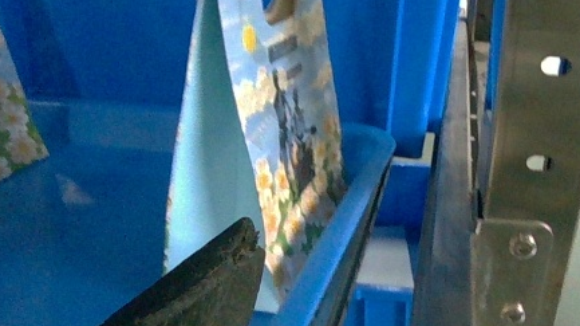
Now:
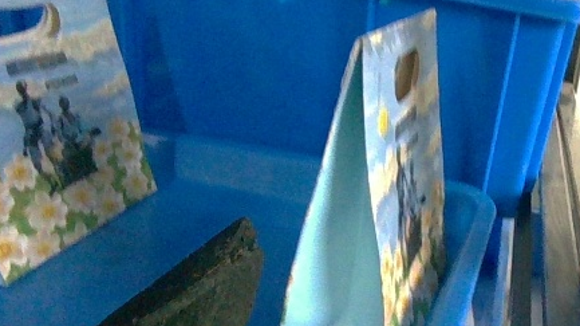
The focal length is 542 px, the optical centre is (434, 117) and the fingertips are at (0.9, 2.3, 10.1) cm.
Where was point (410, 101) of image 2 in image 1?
[288, 29]
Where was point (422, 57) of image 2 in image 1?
out of view
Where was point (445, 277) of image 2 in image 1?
[339, 202]
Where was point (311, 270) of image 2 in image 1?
[190, 191]
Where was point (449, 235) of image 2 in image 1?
[349, 173]
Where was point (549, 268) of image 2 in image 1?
[442, 190]
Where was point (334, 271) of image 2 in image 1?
[216, 194]
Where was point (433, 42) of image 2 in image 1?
out of view
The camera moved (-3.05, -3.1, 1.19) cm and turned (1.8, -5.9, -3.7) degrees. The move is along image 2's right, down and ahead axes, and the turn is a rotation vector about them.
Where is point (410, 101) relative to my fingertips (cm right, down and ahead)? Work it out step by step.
In image 1: (288, 29)
Lens distortion: small
Without the rotation = (288, 29) rotated by (-1.8, 5.9, 3.7) degrees = (352, 41)
Disparity in y = 41 - 101 = -60 px
Pixels from centre = 41 - 117 = -76 px
Depth = (focal length · move down - pixels from centre · move ahead) / disparity = (542 · (-3.1) - (-76) · 1.19) / (-60) = (-1680.2 - (-90.44)) / (-60) = -1589.76 / (-60) = 26.5 cm
Right of the camera = (x - centre x) · depth / focal length = (410 - 434) · 26.5 / 542 = -1.2 cm
Down from the camera = (y - centre y) · depth / focal length = (101 - 117) · 26.5 / 542 = -0.8 cm
From the fingertips = (right, down, depth) - fingertips = (-1.2, -0.8, 26.5) - (0.9, 2.3, 10.1) = (-2.1, -3.1, 16.4) cm
Between the fingers? no
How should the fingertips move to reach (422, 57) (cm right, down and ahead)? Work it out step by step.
In image 1: out of view, so can't triangulate
Depth ≈ 27.6 cm
Right of the camera = (x - centre x) · depth / focal length = (422 - 434) · 27.6 / 542 = -0.6 cm
Down from the camera = (y - centre y) · depth / focal length = (57 - 117) · 27.6 / 542 = -3.1 cm
From the fingertips = (right, down, depth) - fingertips = (-0.6, -3.1, 27.6) - (0.9, 2.3, 10.1) = (-1.5, -5.4, 17.5) cm
Between the fingers? no
